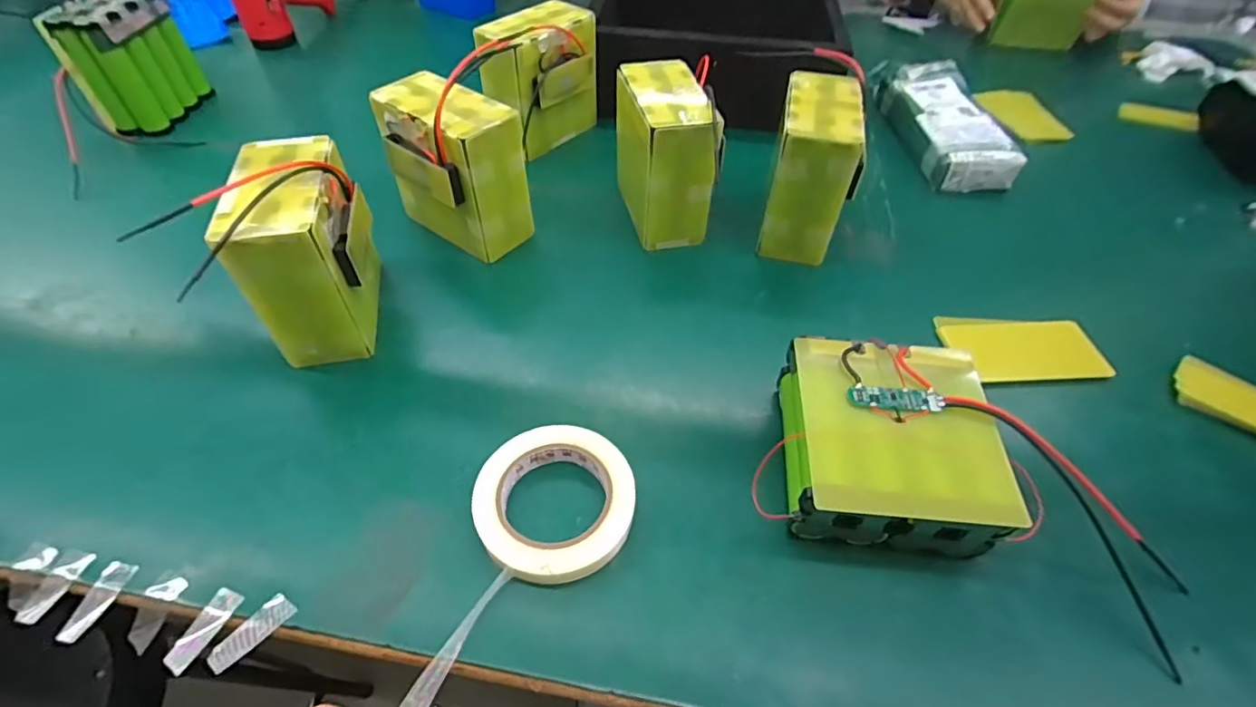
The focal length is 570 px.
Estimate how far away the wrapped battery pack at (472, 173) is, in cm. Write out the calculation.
Opposite edges: (426, 71), (488, 264)
True size ≈ 21.4 cm
Apparent size = √((488 - 426)² + (264 - 71)²) = 203 px
Depth = focal length × true size / apparent size = 570 × 21.4 / 203 = 60.1 cm
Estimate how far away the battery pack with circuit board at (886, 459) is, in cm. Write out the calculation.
Opposite edges: (784, 482), (1019, 483)
True size ≈ 17.6 cm
Apparent size = √((1019 - 784)² + (483 - 482)²) = 235 px
Depth = focal length × true size / apparent size = 570 × 17.6 / 235 = 42.7 cm
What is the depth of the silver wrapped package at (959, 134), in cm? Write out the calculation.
Opposite edges: (889, 62), (991, 191)
True size ≈ 23.0 cm
Apparent size = √((991 - 889)² + (191 - 62)²) = 164 px
Depth = focal length × true size / apparent size = 570 × 23.0 / 164 = 79.9 cm
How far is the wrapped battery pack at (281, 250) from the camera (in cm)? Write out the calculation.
Opposite edges: (292, 137), (293, 367)
True size ≈ 20.5 cm
Apparent size = √((293 - 292)² + (367 - 137)²) = 230 px
Depth = focal length × true size / apparent size = 570 × 20.5 / 230 = 50.8 cm
